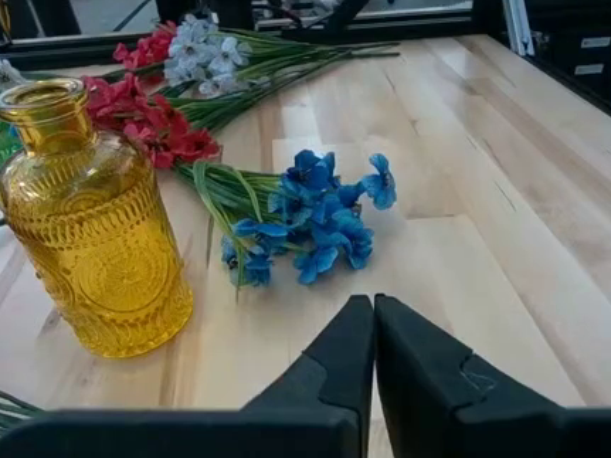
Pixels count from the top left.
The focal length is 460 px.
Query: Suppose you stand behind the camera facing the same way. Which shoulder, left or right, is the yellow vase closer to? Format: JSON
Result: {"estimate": "left"}
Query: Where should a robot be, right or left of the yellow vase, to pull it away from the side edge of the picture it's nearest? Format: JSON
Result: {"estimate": "right"}
